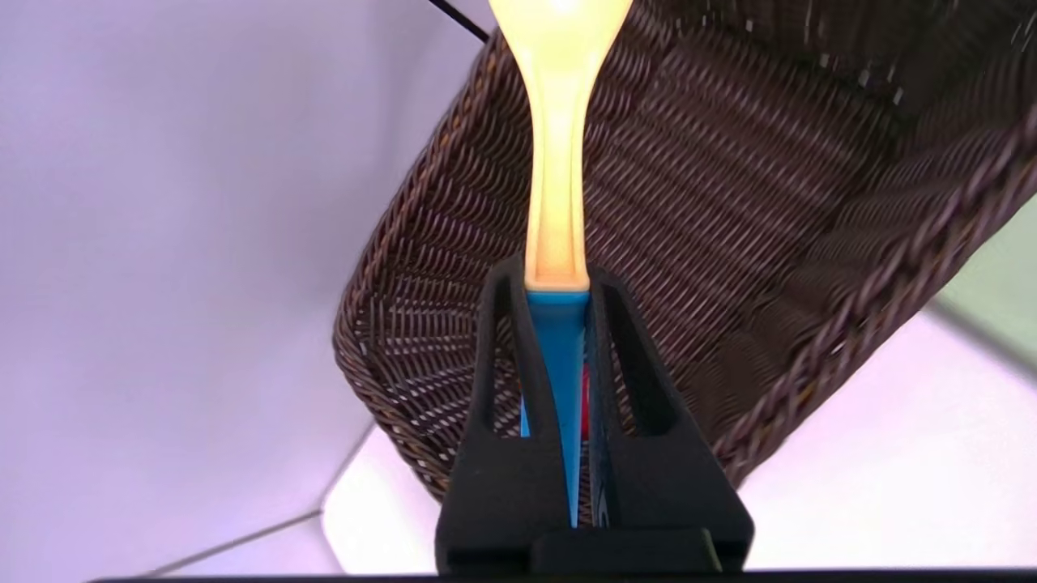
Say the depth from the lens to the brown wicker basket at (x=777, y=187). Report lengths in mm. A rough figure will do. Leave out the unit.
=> 264
